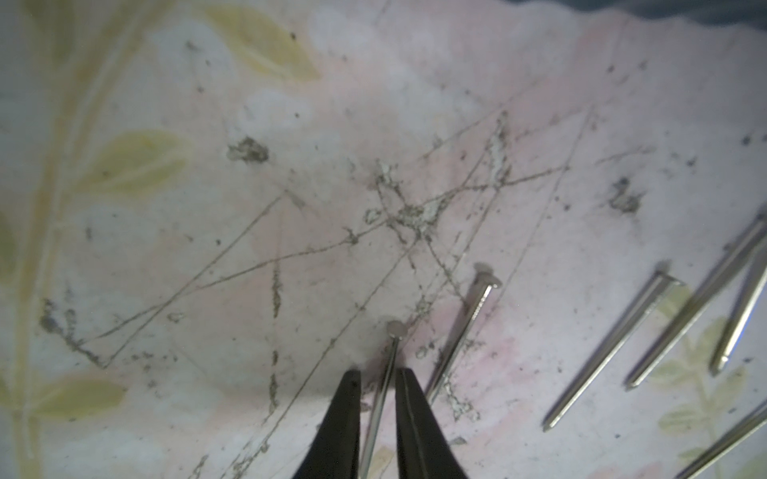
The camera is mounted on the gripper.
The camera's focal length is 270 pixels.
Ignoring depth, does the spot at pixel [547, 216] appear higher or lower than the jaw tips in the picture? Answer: Higher.
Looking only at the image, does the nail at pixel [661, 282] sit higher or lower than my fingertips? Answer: Higher.
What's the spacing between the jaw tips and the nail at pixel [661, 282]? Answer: 0.105 m.
